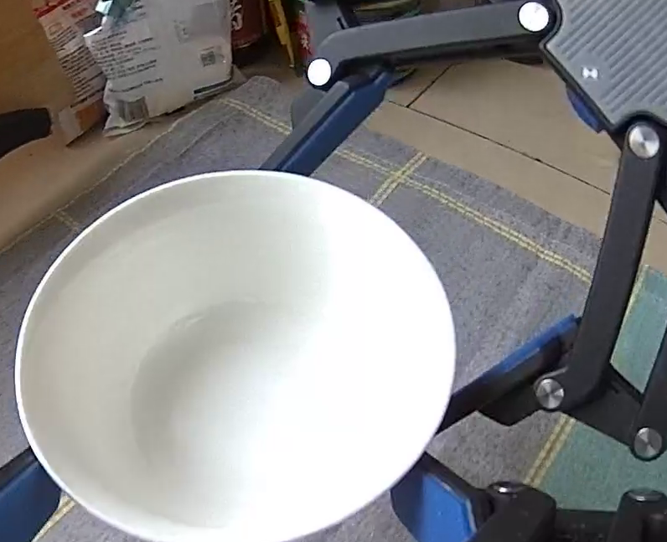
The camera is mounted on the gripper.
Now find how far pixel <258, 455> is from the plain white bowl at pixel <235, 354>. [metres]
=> 0.032 m
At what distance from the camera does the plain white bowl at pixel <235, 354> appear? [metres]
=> 0.181 m
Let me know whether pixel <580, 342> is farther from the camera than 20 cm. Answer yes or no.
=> no
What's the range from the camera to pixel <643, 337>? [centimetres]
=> 30.8 cm
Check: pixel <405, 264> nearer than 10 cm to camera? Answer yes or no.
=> no
